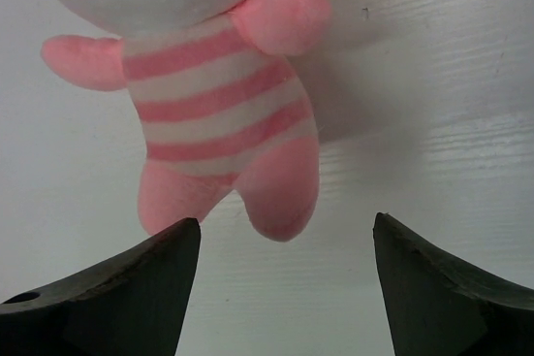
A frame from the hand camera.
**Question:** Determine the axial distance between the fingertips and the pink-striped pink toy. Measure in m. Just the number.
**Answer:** 0.052

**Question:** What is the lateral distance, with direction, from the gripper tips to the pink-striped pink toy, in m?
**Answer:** left by 0.028

